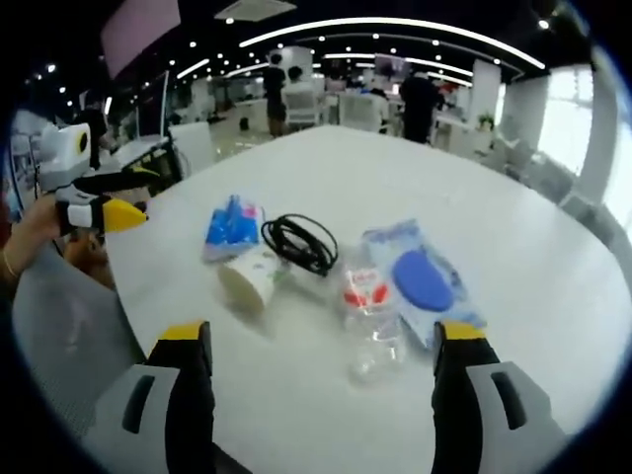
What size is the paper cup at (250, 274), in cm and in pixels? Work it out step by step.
Real size ≈ 5.6 cm
Endpoints: (234, 259), (272, 294)
Apparent size = √((272 - 234)² + (294 - 259)²) = 52 px
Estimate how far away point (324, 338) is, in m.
0.212
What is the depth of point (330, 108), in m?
3.165
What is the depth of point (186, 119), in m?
3.682
